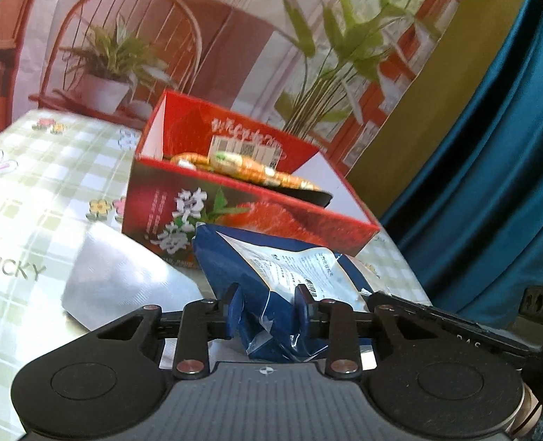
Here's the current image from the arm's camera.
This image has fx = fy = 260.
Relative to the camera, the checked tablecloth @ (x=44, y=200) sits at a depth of 23.0cm.
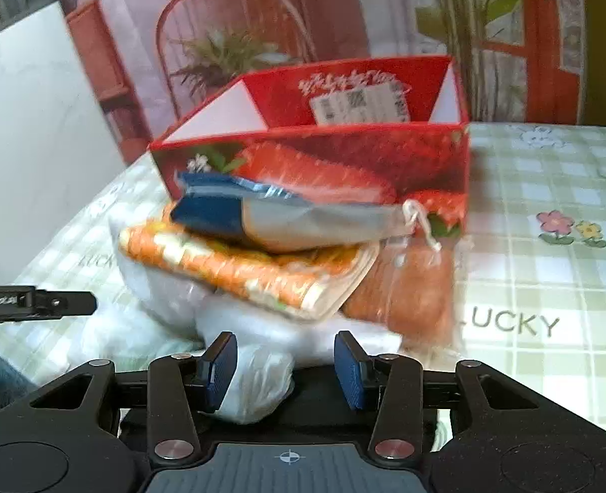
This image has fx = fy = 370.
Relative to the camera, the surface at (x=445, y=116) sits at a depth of 35.8cm.
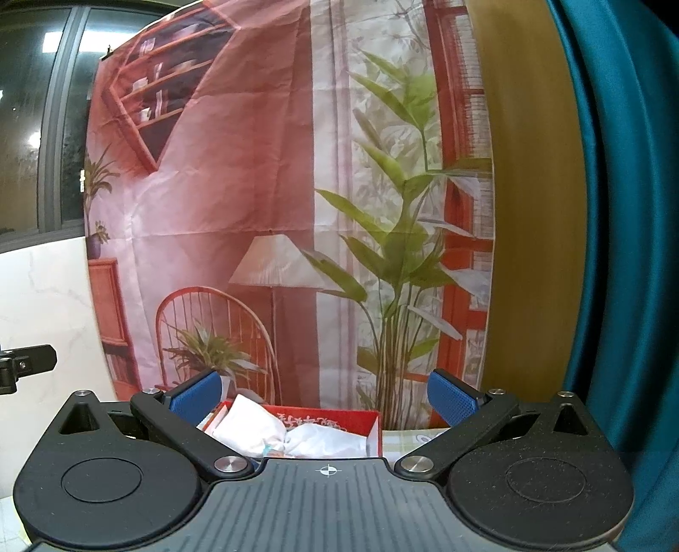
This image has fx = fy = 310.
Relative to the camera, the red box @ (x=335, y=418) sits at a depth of 56.7cm.
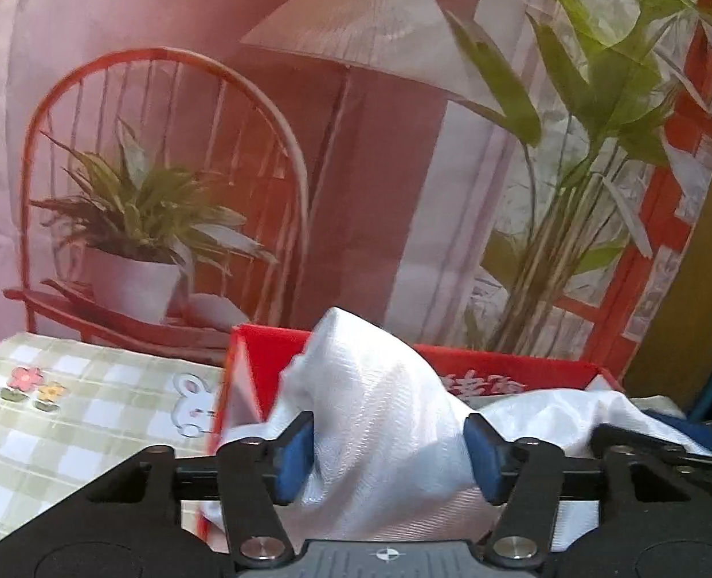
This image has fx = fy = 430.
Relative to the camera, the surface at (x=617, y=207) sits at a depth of 43.9cm.
